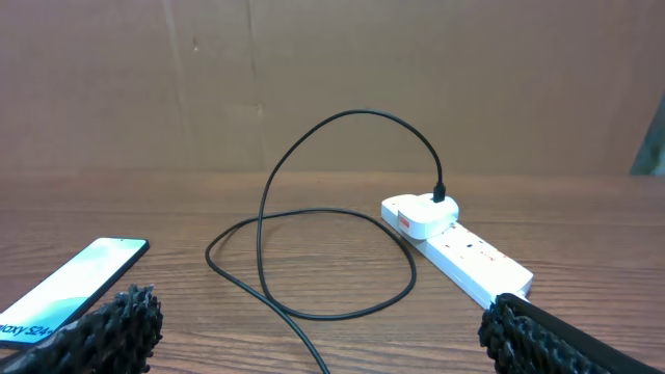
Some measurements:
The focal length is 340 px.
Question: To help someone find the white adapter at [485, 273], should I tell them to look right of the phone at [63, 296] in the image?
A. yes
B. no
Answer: A

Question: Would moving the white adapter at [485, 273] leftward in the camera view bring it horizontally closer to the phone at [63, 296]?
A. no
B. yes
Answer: B

